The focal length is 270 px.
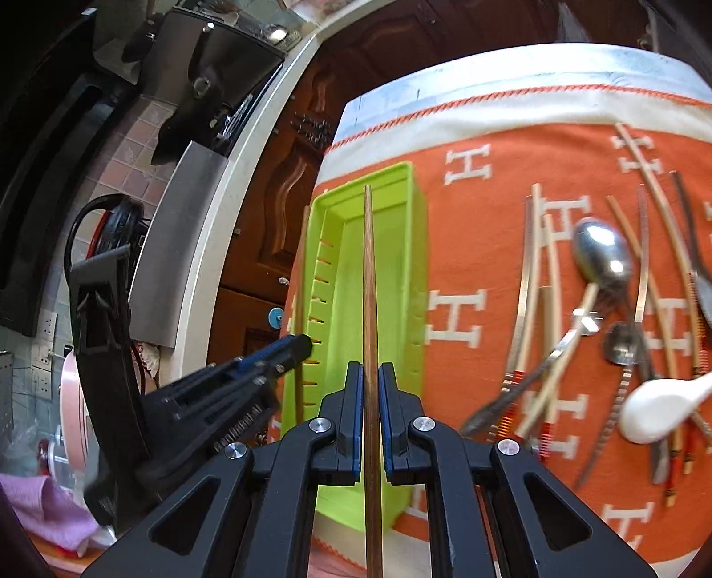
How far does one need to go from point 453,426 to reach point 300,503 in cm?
16.4

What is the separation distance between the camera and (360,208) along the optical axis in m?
0.28

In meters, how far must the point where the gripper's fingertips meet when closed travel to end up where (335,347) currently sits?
0.14

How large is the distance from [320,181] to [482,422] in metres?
0.36

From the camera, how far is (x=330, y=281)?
0.28 m

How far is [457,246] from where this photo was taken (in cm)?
21.8

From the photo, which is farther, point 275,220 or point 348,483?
point 275,220

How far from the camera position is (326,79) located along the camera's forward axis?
58.2cm

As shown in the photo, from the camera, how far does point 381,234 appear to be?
0.883ft

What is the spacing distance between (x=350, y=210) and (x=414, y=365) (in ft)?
0.60

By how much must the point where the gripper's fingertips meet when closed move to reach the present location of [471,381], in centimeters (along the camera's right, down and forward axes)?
(7.5, 1.9, 5.7)

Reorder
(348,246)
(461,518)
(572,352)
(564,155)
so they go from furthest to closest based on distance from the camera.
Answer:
(348,246) > (564,155) > (572,352) > (461,518)

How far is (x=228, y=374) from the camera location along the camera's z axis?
0.17 metres

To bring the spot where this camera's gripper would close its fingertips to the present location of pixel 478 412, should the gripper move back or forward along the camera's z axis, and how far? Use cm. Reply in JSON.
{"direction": "forward", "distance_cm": 4.4}

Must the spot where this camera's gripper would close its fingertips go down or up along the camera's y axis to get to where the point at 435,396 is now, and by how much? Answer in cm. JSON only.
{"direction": "down", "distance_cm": 3.4}

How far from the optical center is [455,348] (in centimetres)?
20.0

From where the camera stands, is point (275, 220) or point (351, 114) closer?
point (351, 114)

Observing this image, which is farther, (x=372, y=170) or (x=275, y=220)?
(x=275, y=220)

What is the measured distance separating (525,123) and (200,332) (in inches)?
18.42

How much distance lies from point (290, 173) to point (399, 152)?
0.30 m

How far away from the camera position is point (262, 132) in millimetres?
410

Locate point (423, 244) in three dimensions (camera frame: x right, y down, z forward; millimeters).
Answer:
(47, -52, 224)

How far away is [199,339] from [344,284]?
22.5cm

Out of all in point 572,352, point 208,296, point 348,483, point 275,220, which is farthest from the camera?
point 275,220

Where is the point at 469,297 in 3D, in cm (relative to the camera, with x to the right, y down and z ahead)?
(7.9, -0.7, 20.2)

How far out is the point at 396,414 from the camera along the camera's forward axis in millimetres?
86

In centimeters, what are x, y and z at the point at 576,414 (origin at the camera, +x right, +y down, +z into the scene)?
(13.9, 7.2, 13.3)
